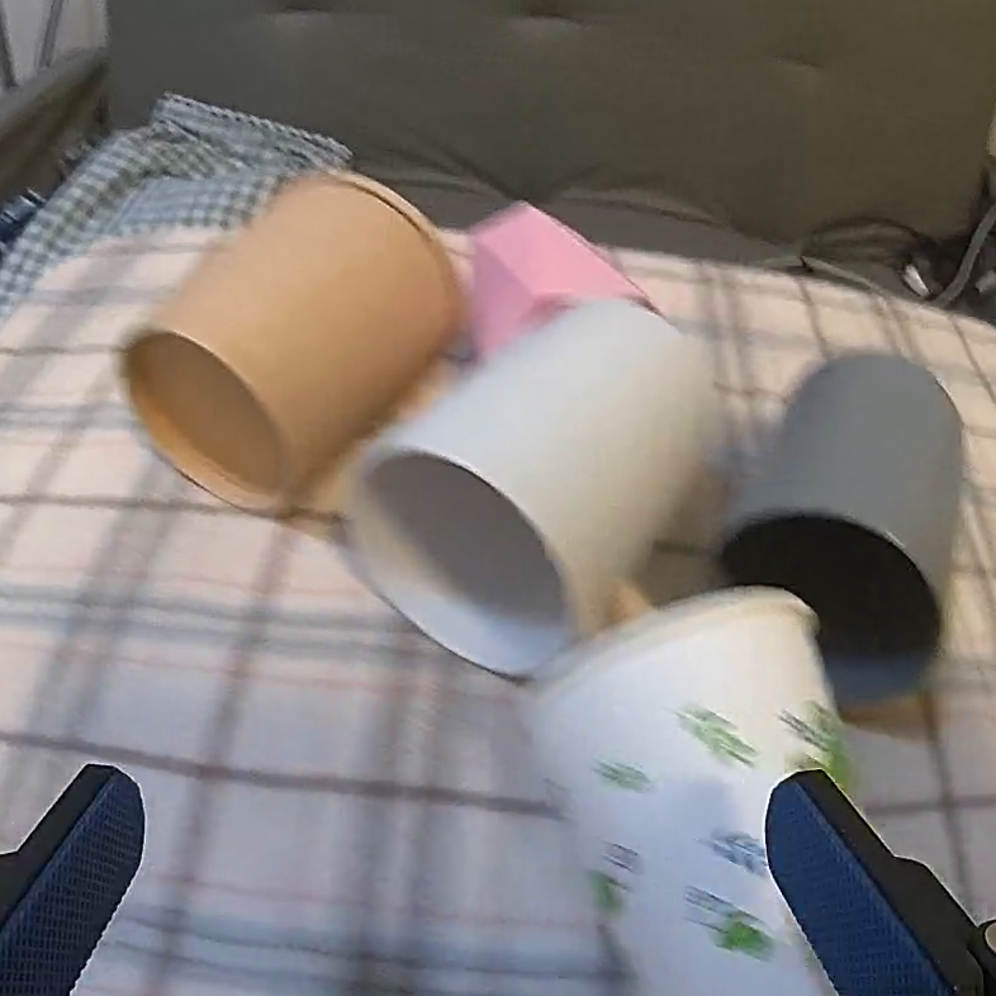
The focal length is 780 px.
Hit the brown paper cup located at 300,331 sideways toward the nearest side edge of the frame. Which way is that, right or left?
Answer: Left.
Is the x-value of the grey cup located at 843,515 larger than that of the white cup located at 589,394 in the image?
Answer: Yes.
